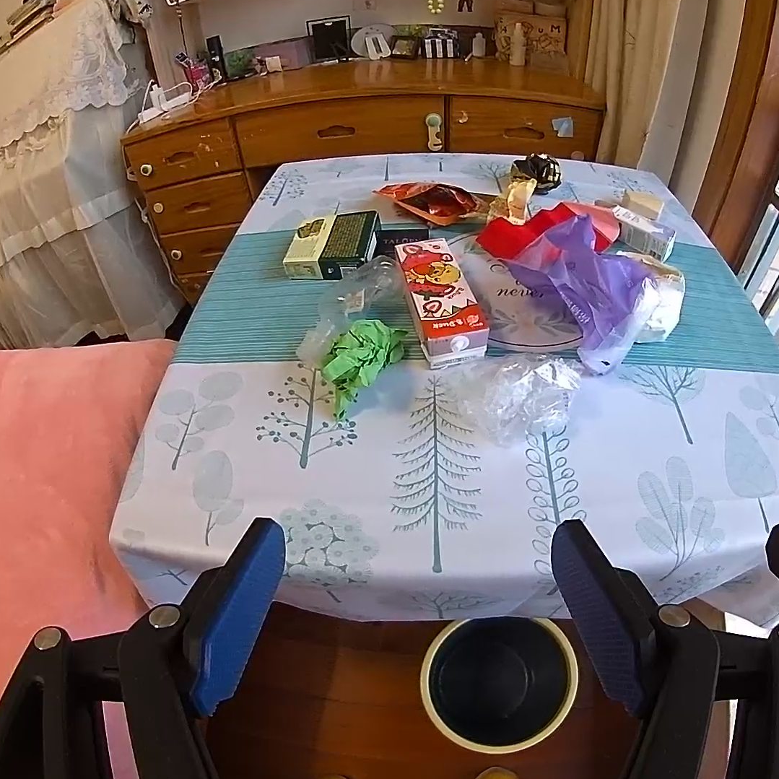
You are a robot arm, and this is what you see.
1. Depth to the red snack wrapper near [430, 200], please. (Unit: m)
0.461 m
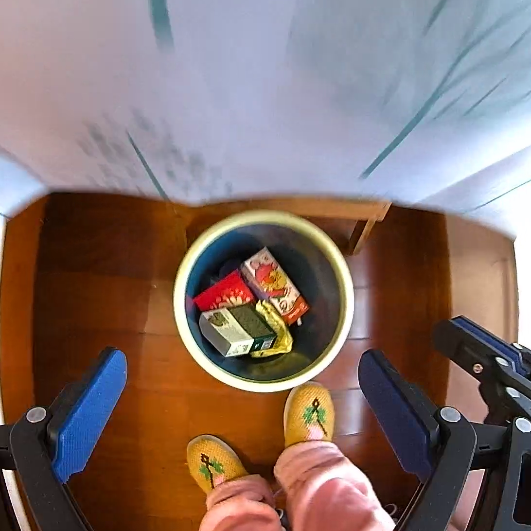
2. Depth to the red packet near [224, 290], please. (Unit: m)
0.451 m
